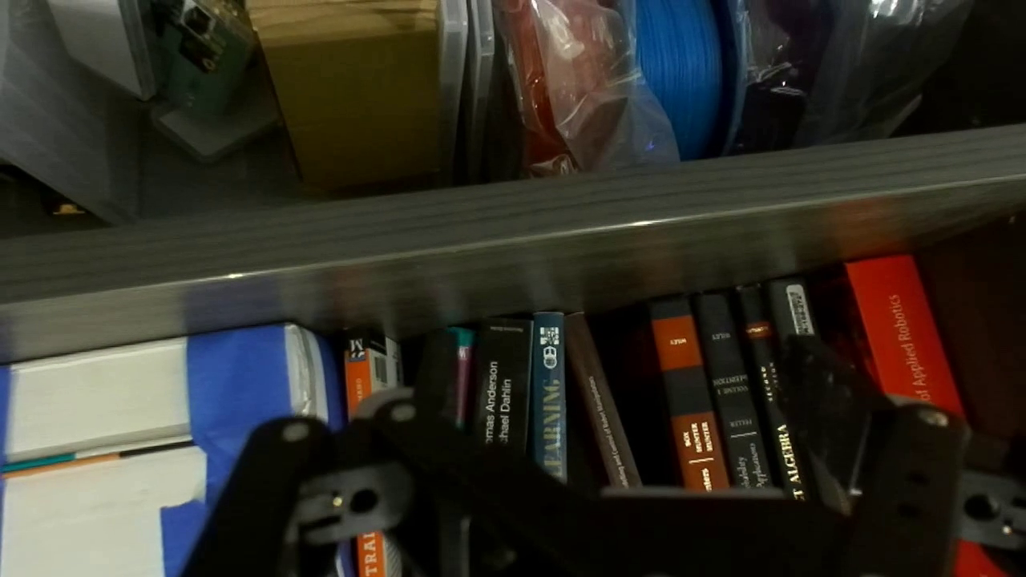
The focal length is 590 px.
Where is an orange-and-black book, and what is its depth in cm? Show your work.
Location: (681, 385)
Edges: (667, 399), (707, 391)
Size in the image = sqrt((707 - 667)^2 + (399 - 391)^2) = 41 px
Physical size ≈ 2.8 cm
Distance = focal length * physical size / size in the image = 590 * 2.8 / 41 = 40.3 cm
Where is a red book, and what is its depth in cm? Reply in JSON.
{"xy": [906, 328], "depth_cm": 37.8}
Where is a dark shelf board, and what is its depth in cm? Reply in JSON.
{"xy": [513, 223], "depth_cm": 22.2}
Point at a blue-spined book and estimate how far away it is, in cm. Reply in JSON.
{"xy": [551, 385], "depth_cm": 37.6}
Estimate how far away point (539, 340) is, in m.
0.382
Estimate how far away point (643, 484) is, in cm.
41.1
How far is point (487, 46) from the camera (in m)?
0.341
